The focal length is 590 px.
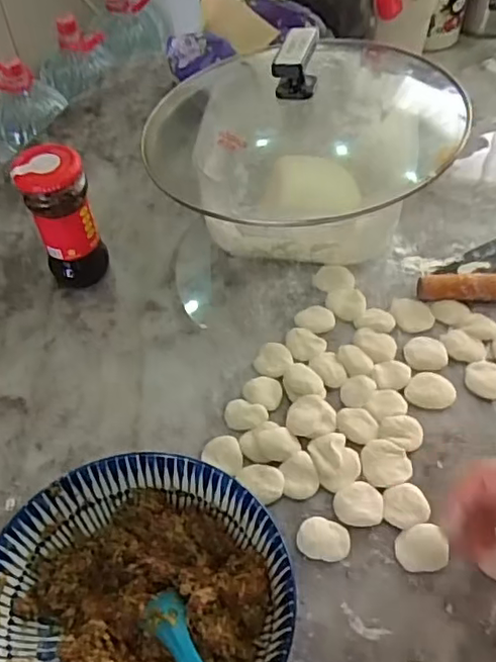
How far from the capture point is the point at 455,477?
49.8cm

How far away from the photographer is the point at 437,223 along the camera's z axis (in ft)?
2.344

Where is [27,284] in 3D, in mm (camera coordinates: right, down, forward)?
(-248, -49, 668)

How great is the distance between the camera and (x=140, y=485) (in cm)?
43.6

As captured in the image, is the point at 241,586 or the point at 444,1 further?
the point at 444,1

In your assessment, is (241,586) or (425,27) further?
(425,27)

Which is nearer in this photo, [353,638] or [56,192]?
[353,638]

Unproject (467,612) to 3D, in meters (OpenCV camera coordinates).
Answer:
(0.164, 0.212, 0.427)

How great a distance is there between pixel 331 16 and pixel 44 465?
83.1cm

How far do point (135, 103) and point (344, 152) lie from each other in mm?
376

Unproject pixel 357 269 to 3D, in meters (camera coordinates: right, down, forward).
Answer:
(0.117, -0.063, 0.661)

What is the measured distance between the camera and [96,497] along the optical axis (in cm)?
43.3

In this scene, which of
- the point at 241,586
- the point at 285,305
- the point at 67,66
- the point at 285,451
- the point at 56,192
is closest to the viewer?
the point at 241,586

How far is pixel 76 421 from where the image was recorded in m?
0.546

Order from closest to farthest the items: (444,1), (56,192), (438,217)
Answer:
(56,192)
(438,217)
(444,1)

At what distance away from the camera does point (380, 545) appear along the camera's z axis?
1.514ft

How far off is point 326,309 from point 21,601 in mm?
398

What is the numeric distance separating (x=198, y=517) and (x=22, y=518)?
4.92 inches

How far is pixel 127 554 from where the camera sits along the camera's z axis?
1.357ft

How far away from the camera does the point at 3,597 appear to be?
1.236ft

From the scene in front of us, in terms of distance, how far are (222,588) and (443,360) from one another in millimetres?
313

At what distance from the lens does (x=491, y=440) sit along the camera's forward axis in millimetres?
524

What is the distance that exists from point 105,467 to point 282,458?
0.159 m
